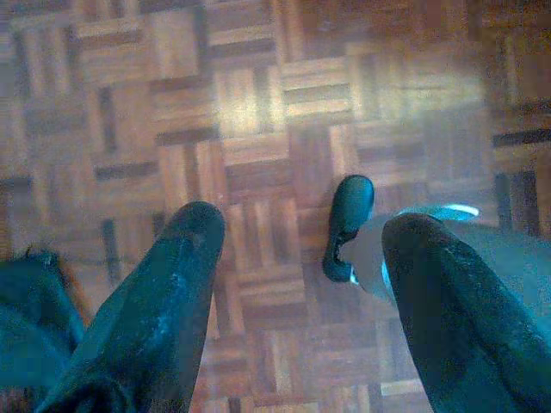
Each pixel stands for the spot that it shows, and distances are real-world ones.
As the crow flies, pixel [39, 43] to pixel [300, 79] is 509 mm.
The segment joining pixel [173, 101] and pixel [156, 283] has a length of 661 mm.
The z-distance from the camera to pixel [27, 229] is 683 mm.
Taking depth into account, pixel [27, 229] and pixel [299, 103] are 589 mm apart.
